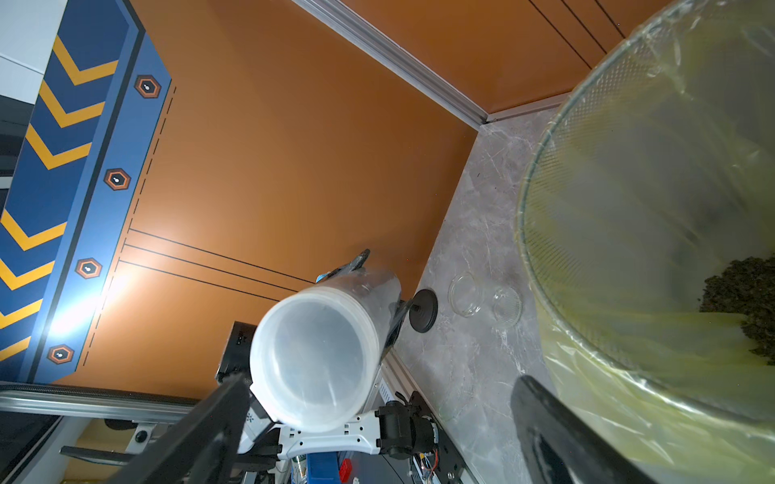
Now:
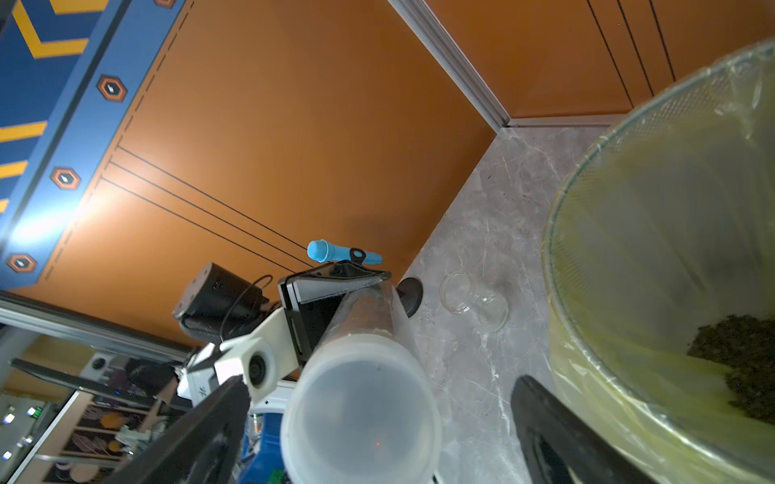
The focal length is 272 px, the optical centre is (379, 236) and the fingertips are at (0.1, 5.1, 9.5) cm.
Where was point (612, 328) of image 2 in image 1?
[601, 302]
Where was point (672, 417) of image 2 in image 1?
[654, 380]
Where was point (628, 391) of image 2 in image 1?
[611, 362]
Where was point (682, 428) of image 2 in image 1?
[664, 389]
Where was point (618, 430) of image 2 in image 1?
[609, 402]
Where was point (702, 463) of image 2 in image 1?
[687, 419]
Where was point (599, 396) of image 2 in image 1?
[589, 372]
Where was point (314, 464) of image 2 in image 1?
out of view
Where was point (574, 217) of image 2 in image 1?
[543, 202]
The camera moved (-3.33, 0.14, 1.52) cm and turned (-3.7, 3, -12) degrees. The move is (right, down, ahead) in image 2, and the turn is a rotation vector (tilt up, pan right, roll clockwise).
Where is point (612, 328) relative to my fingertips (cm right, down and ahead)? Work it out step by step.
Match in image 1: (601, 302)
Lens distortion: small
Without the rotation = (601, 302) rotated by (3.7, -3, 12) degrees = (559, 322)
Parallax in x = 559 − 612 = -53 px
Pixels from centre = 559 − 379 = 180 px
Depth = (focal length × move right − pixels from centre × move ahead) ÷ parallax = (272 × (-3.33) − 180 × 1.52) ÷ (-53) = (-905.76 − 273.6) ÷ (-53) = -1179.36 ÷ (-53) = 22.3 cm
Right of the camera ≈ 19.2 cm
Down from the camera ≈ 7.1 cm
From the fingertips = (right, down, depth) − fingertips = (19.2, 7.1, 22.3) − (0.1, 5.1, 9.5) = (19.1, 2.0, 12.8) cm
Between the fingers? no
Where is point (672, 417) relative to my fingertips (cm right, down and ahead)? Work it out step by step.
Match in image 1: (654, 380)
Lens distortion: small
Without the rotation = (654, 380) rotated by (3.7, -3, 12) degrees = (587, 400)
Parallax in x = 587 − 672 = -85 px
Pixels from centre = 587 − 379 = 208 px
Depth = (focal length × move right − pixels from centre × move ahead) ÷ parallax = (272 × (-3.33) − 208 × 1.52) ÷ (-85) = (-905.76 − 316.16) ÷ (-85) = -1221.92 ÷ (-85) = 14.4 cm
Right of the camera ≈ 15.6 cm
Down from the camera ≈ 9.0 cm
From the fingertips = (right, down, depth) − fingertips = (15.6, 9.0, 14.4) − (0.1, 5.1, 9.5) = (15.5, 3.9, 4.9) cm
Between the fingers? no
